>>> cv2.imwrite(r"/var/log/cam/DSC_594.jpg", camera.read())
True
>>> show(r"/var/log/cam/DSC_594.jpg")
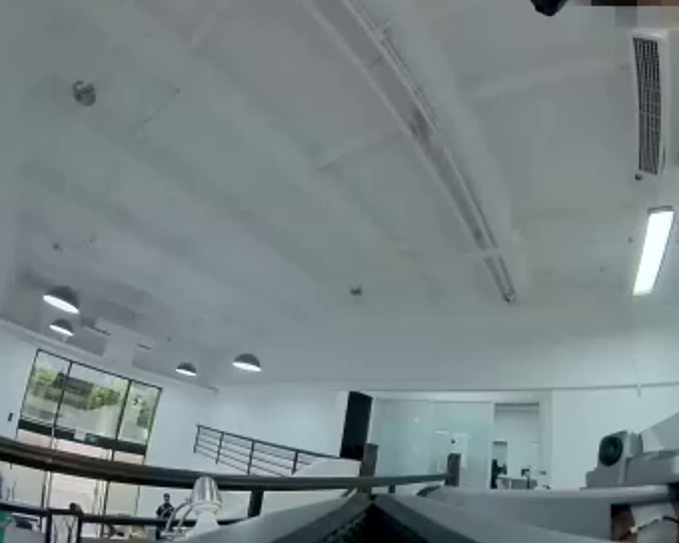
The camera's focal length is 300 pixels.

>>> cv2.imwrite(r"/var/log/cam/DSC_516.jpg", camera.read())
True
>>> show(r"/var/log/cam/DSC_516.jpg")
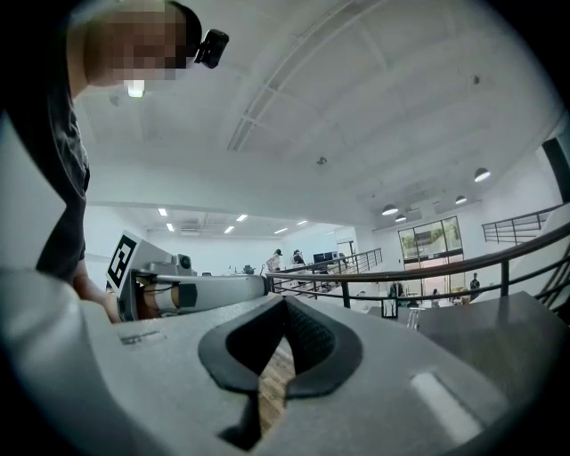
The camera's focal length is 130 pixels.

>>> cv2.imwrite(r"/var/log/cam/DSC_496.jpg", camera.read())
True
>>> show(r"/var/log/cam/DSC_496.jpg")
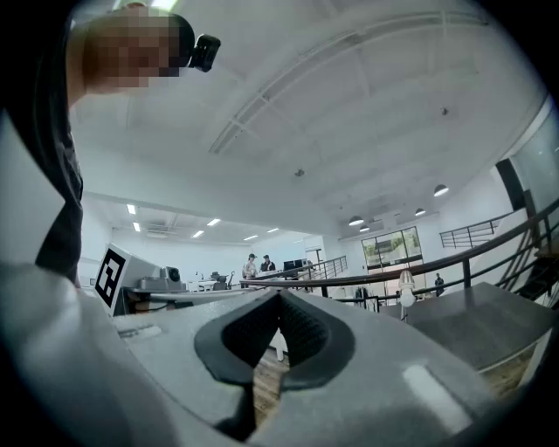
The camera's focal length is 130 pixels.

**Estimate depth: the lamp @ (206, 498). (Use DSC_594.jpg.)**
0.41 metres

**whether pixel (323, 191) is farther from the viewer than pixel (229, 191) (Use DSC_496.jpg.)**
yes

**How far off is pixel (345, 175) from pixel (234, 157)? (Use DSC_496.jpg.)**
3.26 metres

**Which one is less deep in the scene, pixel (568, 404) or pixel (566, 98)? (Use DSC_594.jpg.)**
pixel (566, 98)

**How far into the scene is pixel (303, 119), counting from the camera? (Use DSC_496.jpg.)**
2.07 metres

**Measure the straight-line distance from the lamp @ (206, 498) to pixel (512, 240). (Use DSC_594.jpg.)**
3.30 metres

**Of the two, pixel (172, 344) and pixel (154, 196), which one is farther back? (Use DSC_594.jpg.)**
pixel (172, 344)

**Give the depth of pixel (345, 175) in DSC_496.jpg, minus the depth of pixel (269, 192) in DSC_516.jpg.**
0.96 metres

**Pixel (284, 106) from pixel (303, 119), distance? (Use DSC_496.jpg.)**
0.46 metres

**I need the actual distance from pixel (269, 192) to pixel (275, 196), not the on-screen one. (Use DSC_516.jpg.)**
0.16 metres

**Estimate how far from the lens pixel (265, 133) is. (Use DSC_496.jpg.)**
2.26 metres

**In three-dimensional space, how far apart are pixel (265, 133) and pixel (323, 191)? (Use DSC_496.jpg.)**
2.94 metres

